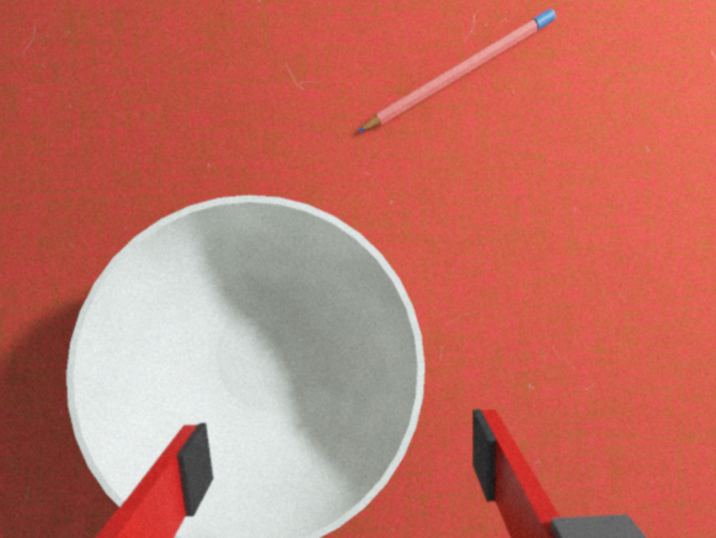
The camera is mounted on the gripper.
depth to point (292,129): 0.253 meters
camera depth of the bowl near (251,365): 0.238 meters
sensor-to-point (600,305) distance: 0.245 meters
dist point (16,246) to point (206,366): 0.133 meters
